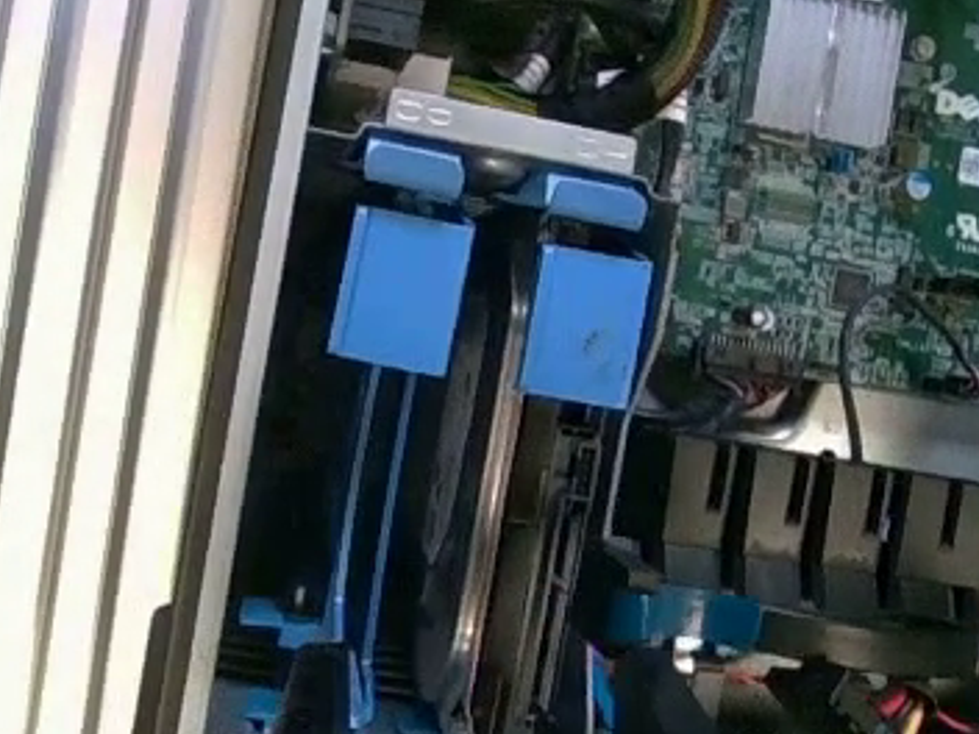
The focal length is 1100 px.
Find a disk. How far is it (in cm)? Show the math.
Pixel: (493, 518)
Opposite edges: (440, 720), (500, 257)
Span in the image = √((500 − 440)² + (720 − 257)²) = 467 px
Actual span ≈ 9.1 cm
Depth = focal length × actual span ÷ span in the image = 1100 × 9.1 ÷ 467 = 21.4 cm
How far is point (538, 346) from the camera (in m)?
0.192
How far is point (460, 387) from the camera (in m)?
0.216
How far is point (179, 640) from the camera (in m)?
0.173
